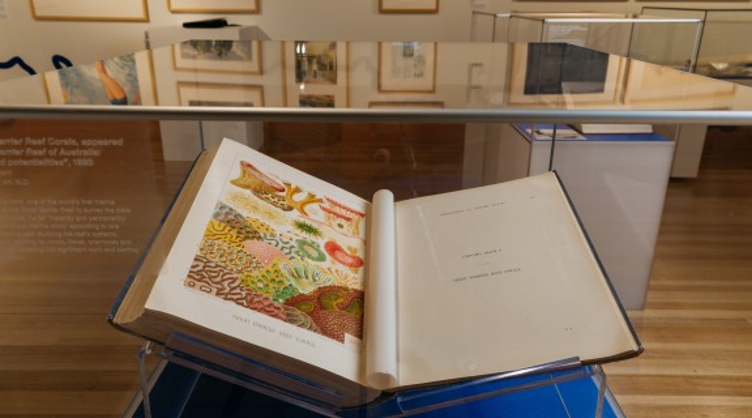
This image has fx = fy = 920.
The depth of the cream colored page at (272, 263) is 83.5 centimeters.
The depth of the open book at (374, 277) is 85.9 centimeters.
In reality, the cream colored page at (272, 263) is 21.3 centimeters wide.
